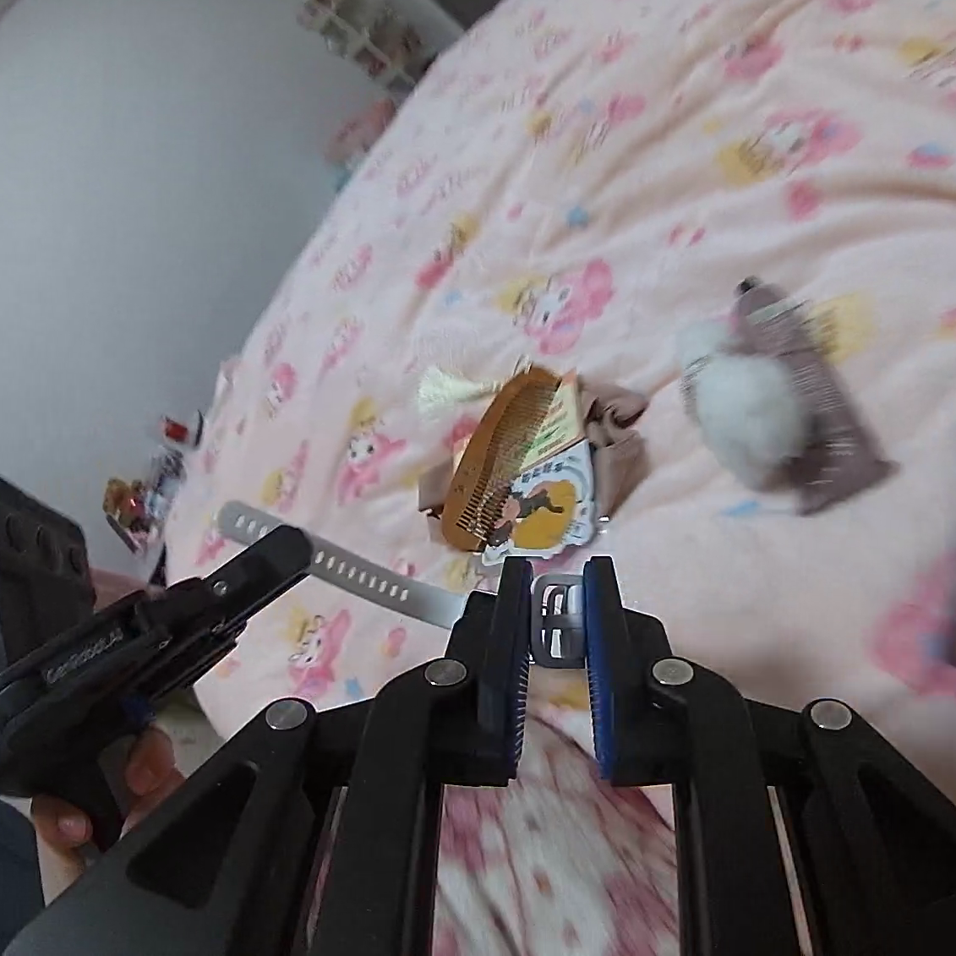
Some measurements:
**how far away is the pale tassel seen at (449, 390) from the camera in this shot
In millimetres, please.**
It's about 376 mm away.

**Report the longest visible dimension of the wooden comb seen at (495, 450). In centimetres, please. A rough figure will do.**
About 12 cm, I think.

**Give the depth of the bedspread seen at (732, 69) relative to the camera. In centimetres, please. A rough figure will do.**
Somewhere near 36 cm.

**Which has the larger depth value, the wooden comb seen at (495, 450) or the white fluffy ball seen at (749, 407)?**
I think the wooden comb.

